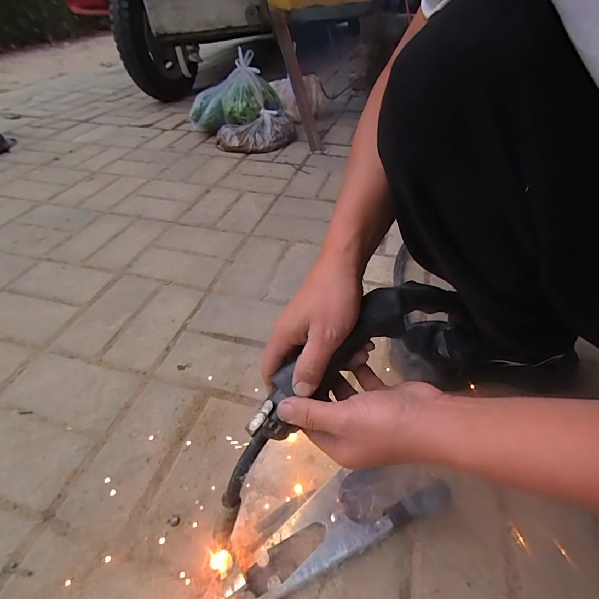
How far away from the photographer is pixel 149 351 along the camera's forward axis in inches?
23.14

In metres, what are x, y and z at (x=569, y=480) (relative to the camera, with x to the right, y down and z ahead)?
(0.151, 0.101, 0.194)

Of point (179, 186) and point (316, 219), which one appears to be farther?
point (179, 186)

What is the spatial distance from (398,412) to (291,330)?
0.10 m

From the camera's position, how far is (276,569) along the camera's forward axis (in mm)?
350

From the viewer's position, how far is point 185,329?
24.50 inches

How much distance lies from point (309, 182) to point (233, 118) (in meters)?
0.40

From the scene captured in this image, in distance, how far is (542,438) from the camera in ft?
0.68

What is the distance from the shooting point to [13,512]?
16.78 inches

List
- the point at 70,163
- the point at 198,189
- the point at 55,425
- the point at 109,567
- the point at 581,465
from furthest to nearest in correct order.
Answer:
the point at 70,163 → the point at 198,189 → the point at 55,425 → the point at 109,567 → the point at 581,465

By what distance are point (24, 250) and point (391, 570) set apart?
0.91m

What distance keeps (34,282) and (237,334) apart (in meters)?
0.44

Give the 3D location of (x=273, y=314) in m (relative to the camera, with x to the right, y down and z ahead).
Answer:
(-0.046, 0.025, 0.634)

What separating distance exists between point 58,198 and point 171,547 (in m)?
0.92

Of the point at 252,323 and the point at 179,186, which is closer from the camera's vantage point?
the point at 252,323

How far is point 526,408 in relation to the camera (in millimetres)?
228

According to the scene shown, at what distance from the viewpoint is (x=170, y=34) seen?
3.373ft

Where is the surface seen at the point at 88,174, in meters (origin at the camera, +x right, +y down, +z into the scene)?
(-0.620, -0.369, 1.057)

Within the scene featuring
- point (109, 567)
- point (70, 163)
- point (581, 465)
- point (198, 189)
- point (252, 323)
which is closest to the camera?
point (581, 465)

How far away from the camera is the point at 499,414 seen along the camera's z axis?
23.0 cm

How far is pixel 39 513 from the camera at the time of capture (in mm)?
424

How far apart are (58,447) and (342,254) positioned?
45.5 cm

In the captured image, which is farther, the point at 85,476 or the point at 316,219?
the point at 316,219
